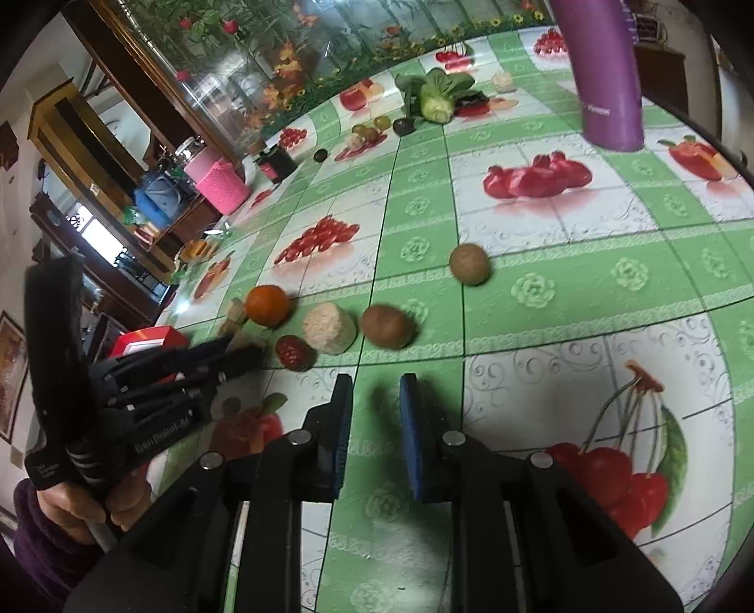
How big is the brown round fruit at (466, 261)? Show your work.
Physical size ~ 2.3 cm
Edge pixels: (454, 249), (485, 280)
Apparent size = sqrt((485 - 454)**2 + (280 - 249)**2) = 44 px
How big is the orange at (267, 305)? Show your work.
Physical size ~ 3.0 cm
Edge pixels: (267, 285), (267, 327)
Apparent size = 327 - 285 = 42 px
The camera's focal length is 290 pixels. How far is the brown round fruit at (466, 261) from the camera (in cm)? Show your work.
Distance = focal length * physical size / apparent size = 290 * 2.3 / 44 = 15.2 cm
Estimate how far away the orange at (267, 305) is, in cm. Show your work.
Distance = focal length * physical size / apparent size = 290 * 3.0 / 42 = 20.7 cm
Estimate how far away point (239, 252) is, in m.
0.352
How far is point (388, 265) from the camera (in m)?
0.191
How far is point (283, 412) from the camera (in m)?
0.160
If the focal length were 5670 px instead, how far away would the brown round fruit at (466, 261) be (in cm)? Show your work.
Distance = focal length * physical size / apparent size = 5670 * 2.3 / 44 = 296.4 cm
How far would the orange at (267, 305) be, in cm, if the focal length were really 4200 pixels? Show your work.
Distance = focal length * physical size / apparent size = 4200 * 3.0 / 42 = 300.0 cm
